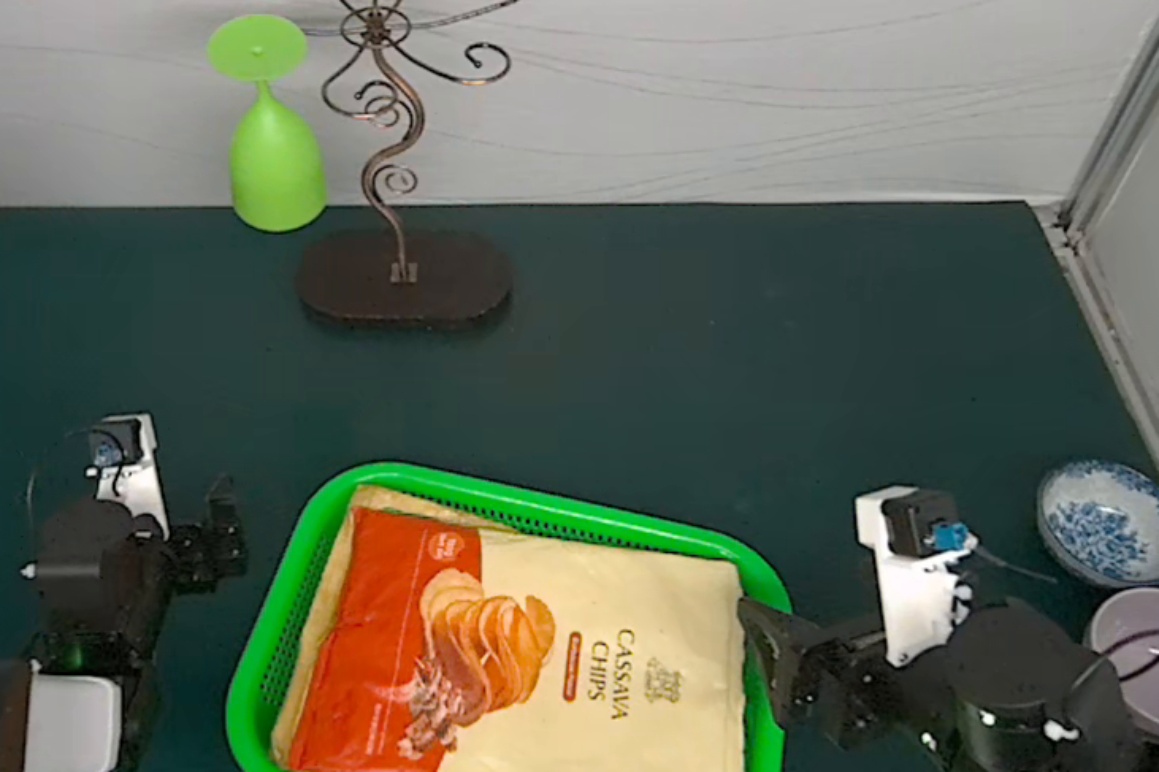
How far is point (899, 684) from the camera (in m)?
0.63
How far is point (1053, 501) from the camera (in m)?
0.98
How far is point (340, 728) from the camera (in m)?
0.77
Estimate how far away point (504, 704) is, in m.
0.77
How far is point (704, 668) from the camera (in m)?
0.81
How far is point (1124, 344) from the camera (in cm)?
120.7
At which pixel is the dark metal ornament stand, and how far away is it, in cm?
(354, 279), 117.1 cm
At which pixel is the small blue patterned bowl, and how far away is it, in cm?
(1115, 523), 99.3 cm
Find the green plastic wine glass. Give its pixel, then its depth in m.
(286, 194), 0.988 m
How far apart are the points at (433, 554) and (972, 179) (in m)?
0.78
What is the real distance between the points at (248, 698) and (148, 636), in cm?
8.6
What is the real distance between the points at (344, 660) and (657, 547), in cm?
25.6
